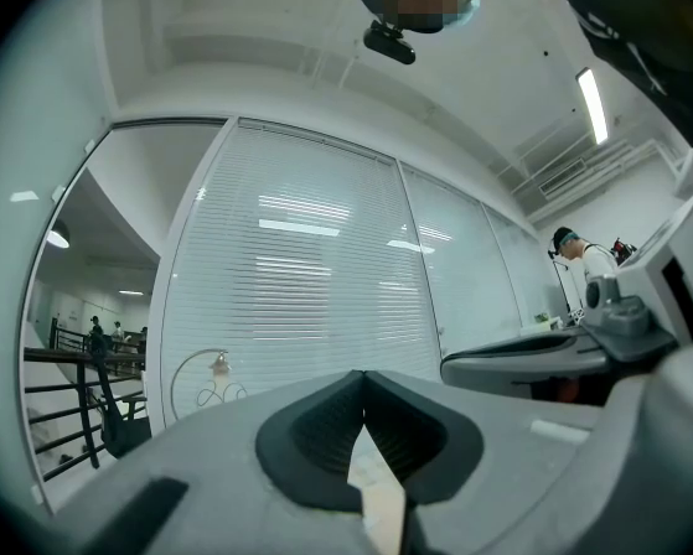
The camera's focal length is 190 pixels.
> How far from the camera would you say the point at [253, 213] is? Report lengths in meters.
0.725
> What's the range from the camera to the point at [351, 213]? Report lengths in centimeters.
91.3
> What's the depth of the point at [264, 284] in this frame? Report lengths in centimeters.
65.0
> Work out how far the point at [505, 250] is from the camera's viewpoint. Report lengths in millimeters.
1507
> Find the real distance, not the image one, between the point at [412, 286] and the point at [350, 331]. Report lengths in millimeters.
393
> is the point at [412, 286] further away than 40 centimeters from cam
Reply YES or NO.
YES.
